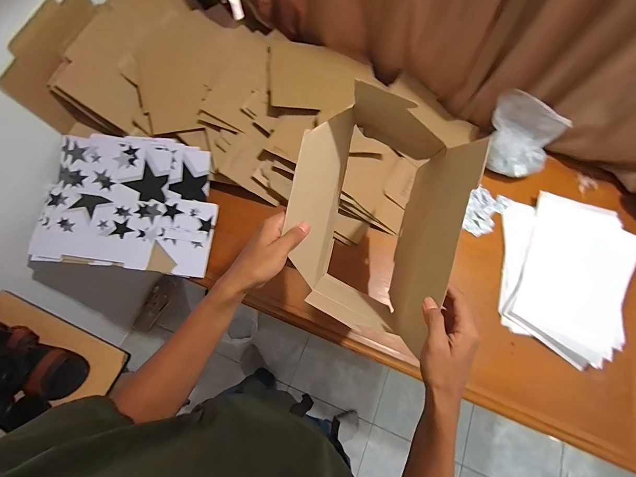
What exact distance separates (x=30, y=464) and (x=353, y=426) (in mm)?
1340

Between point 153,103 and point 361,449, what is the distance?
5.081 ft

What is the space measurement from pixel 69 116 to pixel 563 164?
145.4 centimetres

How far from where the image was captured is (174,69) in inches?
37.73

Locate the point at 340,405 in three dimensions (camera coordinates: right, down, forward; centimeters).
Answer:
(10.3, 75.9, 136.4)

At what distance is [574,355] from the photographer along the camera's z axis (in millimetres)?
723

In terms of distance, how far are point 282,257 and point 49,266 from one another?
97.1cm

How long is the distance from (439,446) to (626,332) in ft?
2.463

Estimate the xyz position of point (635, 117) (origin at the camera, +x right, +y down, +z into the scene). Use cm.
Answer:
(79.6, -30.3, 75.4)

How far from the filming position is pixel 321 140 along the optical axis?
39.8 centimetres

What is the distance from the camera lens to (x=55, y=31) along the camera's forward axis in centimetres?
72.5

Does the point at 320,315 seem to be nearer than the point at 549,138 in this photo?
Yes

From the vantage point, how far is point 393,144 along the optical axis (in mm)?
546

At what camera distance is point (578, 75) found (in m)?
0.735

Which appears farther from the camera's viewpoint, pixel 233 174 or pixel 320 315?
pixel 233 174

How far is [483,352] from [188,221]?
849 mm

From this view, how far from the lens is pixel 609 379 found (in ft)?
2.294

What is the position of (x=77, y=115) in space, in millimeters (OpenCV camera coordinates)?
(-663, -341, 829)

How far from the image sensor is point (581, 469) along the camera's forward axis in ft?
4.451

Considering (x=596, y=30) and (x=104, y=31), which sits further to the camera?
(x=104, y=31)

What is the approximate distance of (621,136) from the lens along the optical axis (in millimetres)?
806

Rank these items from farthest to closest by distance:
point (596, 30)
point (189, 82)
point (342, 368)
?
1. point (342, 368)
2. point (189, 82)
3. point (596, 30)

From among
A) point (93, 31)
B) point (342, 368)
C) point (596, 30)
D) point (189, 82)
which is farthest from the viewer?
point (342, 368)
